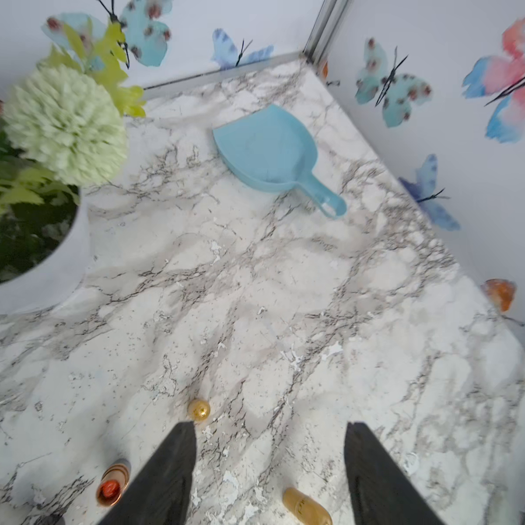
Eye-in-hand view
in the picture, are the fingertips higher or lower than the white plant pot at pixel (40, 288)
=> Lower.
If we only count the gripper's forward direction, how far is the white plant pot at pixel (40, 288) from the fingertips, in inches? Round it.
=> Approx. 5in.
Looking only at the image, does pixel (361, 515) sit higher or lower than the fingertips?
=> Lower.
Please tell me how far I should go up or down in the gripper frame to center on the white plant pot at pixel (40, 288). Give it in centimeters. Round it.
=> Down: 3cm.
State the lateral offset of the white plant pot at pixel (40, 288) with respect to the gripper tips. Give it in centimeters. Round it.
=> Left: 18cm.
